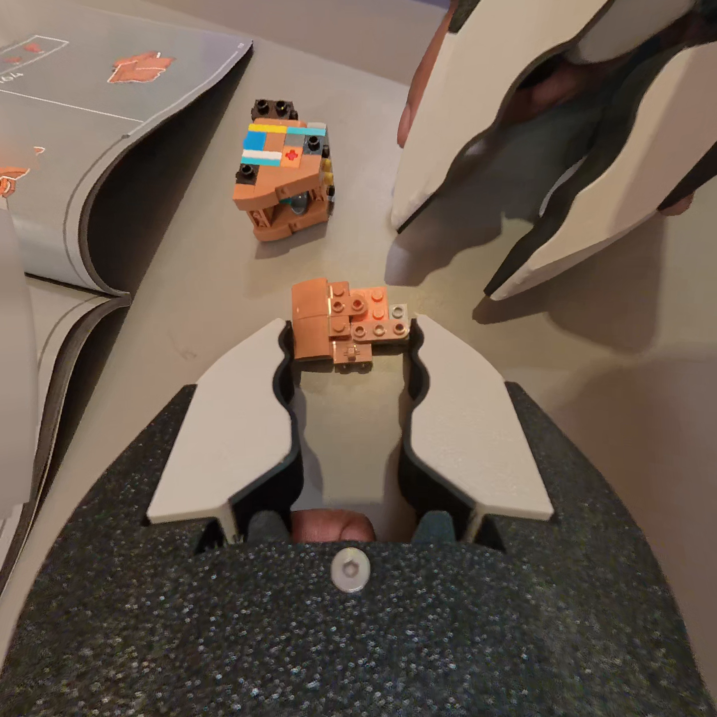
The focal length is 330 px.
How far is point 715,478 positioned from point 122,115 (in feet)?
0.95

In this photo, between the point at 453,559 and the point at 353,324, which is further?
the point at 353,324

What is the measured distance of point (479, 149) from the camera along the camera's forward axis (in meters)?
0.17

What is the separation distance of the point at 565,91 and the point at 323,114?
0.11 metres

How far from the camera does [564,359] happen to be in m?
0.15

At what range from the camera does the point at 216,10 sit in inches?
7.35

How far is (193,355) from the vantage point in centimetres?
14.9

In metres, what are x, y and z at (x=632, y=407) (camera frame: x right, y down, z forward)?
(0.114, 0.019, 0.141)

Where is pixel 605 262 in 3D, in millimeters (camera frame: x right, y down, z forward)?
(114, -46, 153)

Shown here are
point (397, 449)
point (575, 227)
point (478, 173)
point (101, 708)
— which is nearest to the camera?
point (101, 708)

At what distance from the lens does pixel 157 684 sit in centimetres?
4.1

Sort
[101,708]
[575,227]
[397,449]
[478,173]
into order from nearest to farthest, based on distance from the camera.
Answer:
1. [101,708]
2. [575,227]
3. [397,449]
4. [478,173]

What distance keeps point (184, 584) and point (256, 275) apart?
0.13 metres

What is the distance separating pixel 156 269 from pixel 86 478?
3.78 inches

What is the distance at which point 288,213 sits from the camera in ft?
0.49

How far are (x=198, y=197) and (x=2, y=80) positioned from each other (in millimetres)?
103

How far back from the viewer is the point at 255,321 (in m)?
0.15

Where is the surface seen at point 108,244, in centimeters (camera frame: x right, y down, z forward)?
(-12.4, -5.8, 15.9)

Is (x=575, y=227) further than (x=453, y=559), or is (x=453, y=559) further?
(x=575, y=227)

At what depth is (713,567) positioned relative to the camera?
130 mm

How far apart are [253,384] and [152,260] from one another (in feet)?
0.37

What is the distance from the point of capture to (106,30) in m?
0.18

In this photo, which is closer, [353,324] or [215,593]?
[215,593]
